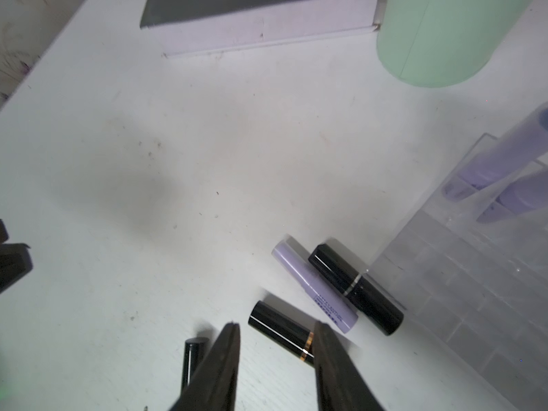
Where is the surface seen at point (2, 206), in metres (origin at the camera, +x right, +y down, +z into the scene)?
(-0.353, 0.001, 0.297)

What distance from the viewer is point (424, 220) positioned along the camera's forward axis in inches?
7.62

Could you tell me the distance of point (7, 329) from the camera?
24.8 cm

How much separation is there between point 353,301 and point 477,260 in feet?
0.33

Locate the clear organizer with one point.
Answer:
(475, 302)

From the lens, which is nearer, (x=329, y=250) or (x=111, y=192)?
(x=329, y=250)

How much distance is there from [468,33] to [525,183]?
0.12 meters

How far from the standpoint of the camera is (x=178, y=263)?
0.745 feet

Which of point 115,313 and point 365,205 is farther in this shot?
point 115,313

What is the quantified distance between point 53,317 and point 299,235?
270 millimetres

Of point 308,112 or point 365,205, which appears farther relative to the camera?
point 308,112

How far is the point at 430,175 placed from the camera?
202 mm

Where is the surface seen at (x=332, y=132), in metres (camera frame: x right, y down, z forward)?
(0.058, -0.068, 0.231)

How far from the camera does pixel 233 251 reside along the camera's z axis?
0.22 metres

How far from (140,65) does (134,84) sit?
2.9cm

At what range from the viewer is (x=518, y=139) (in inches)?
4.21

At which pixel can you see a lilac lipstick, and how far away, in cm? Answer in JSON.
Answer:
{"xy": [315, 291], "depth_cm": 18.3}

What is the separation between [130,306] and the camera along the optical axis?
22.6cm

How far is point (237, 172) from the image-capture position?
0.24 metres
